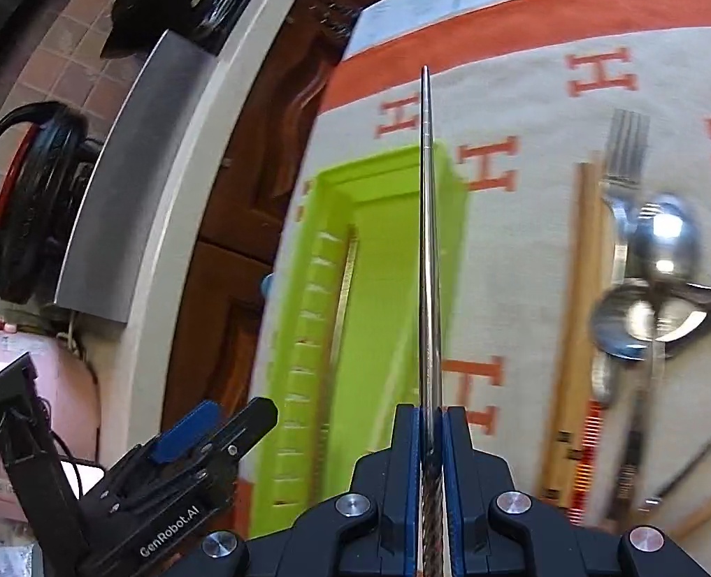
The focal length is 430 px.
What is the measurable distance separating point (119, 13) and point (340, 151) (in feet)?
1.666

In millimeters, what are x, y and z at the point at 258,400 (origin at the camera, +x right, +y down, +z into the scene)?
(-53, 59, 222)

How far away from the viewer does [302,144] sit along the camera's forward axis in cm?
55.9

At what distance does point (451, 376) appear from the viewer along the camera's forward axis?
249 millimetres

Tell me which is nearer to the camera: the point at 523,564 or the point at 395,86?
the point at 523,564

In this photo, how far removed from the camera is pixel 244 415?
0.214 metres

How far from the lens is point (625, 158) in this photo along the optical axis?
0.205m

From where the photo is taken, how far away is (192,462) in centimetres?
17.9

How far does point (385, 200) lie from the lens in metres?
0.327

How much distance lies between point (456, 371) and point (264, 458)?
0.489ft

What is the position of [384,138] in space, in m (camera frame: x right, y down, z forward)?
(0.022, -0.129, 0.356)

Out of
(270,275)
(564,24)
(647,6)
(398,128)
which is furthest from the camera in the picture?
(270,275)

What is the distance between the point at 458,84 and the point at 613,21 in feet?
0.446

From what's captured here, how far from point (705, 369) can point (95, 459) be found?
61.1 centimetres

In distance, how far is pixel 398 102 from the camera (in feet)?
1.175

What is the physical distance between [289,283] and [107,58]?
0.694m

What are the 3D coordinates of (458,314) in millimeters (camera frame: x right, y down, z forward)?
(63, 16, 257)

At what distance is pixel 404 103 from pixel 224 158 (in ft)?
0.736

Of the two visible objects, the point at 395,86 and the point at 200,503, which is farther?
the point at 395,86

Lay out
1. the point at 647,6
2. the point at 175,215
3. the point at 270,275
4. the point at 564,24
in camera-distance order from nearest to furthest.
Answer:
the point at 647,6
the point at 564,24
the point at 175,215
the point at 270,275

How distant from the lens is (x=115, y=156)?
0.411m

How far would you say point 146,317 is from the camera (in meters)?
0.390

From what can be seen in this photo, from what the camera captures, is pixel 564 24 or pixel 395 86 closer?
pixel 564 24
